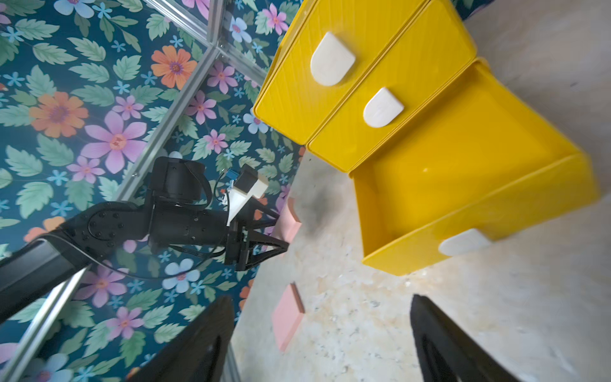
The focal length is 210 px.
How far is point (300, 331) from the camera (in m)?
0.36
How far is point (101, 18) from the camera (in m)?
0.56
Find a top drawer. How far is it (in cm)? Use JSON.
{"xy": [298, 105], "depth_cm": 23.5}
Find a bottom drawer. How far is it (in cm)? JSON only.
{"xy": [480, 167], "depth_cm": 23.4}
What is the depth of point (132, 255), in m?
0.57
